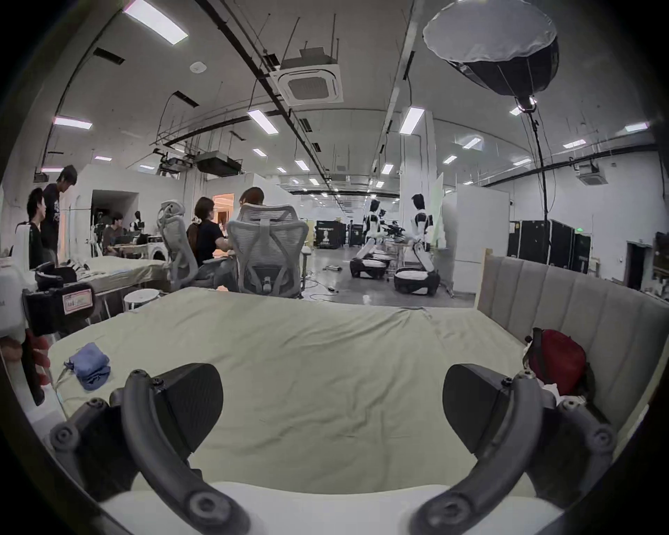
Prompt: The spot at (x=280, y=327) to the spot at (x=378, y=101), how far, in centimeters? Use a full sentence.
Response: Between the spot at (x=280, y=327) and the spot at (x=378, y=101), the distance is 630.1 centimeters.

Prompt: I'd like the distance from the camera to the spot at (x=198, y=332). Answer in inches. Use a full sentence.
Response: The spot at (x=198, y=332) lies at roughly 25.7 inches from the camera.

